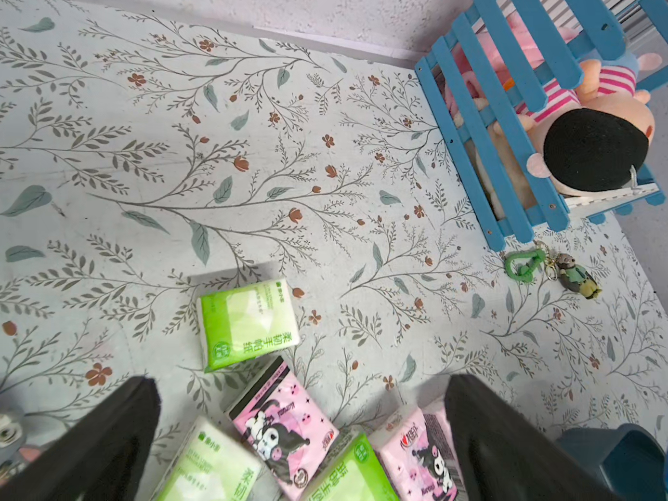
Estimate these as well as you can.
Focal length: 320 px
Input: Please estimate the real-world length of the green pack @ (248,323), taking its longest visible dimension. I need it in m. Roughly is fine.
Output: 0.07
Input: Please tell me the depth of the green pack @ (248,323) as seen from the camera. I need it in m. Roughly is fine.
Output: 0.26
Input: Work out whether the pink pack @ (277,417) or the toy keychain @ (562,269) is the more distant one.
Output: toy keychain
